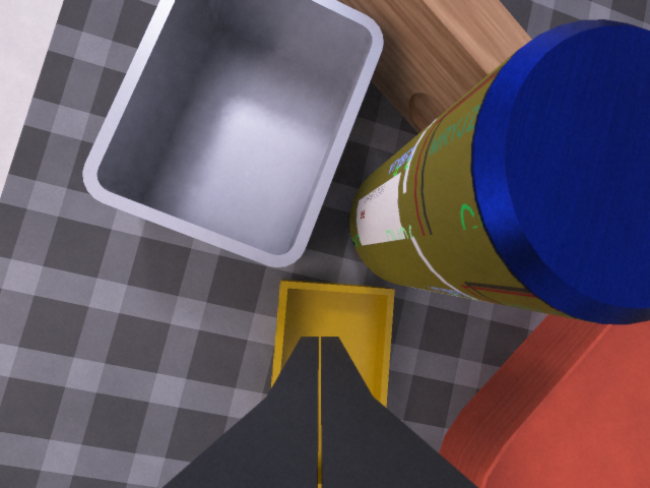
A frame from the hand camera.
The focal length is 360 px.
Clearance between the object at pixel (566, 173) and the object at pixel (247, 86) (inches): 0.7
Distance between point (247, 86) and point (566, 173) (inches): 6.0
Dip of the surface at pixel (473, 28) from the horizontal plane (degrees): 0
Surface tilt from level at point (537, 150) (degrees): 0
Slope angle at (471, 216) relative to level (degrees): 90
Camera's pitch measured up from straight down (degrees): 9
